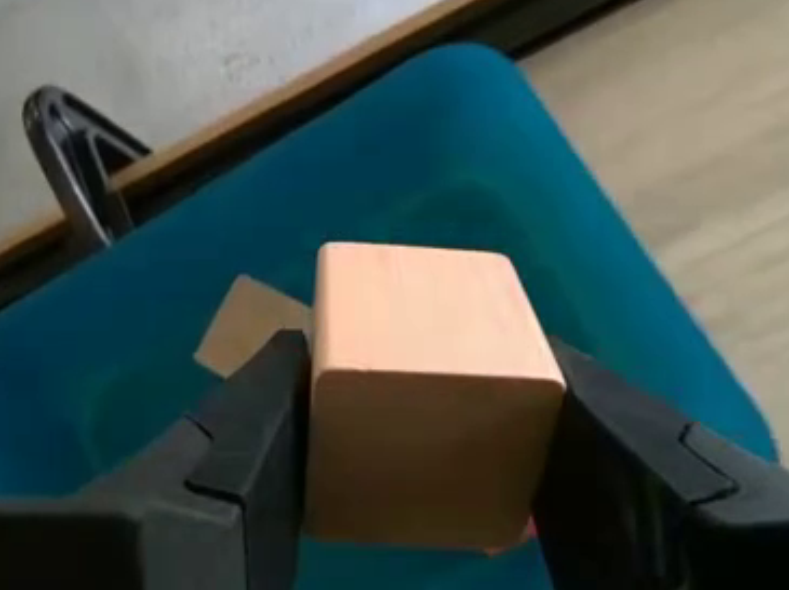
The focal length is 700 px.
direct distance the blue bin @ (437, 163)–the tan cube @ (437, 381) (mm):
147
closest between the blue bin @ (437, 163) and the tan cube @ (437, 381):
tan cube
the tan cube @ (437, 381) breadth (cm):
2.9
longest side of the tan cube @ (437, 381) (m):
0.042
